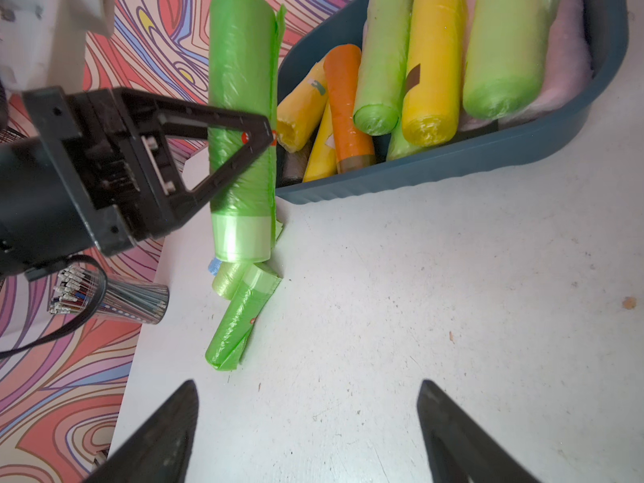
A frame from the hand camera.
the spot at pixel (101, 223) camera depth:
0.12 m
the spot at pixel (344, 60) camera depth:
0.32 m
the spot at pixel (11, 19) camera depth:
0.12 m
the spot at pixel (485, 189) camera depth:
0.26 m
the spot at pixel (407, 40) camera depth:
0.27 m
